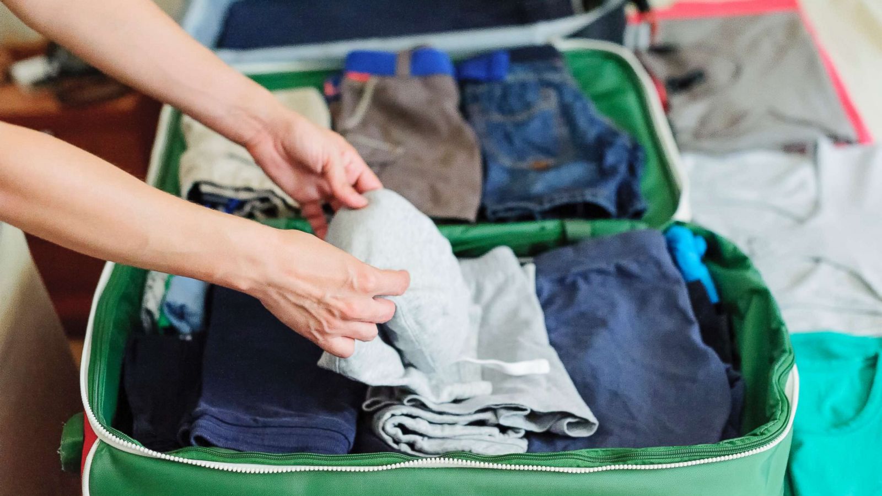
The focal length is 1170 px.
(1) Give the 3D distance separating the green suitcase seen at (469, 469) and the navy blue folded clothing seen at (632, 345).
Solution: approx. 24.9 cm
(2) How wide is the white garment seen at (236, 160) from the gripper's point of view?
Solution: approx. 17.8 cm
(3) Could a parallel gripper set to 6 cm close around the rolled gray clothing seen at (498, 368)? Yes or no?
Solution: no
